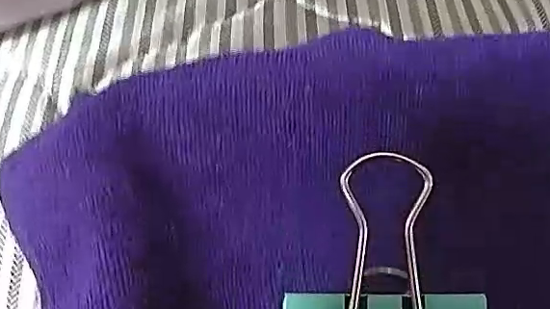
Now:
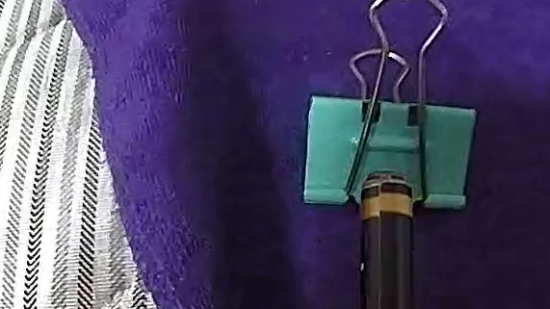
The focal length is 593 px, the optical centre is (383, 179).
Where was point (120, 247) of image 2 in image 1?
out of view
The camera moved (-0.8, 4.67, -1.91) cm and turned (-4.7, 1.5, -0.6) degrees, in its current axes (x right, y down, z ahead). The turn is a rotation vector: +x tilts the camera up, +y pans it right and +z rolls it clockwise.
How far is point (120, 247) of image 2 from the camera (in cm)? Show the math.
Same point in image 1: out of view, so can't triangulate
Depth by eye ≈ 14.3 cm
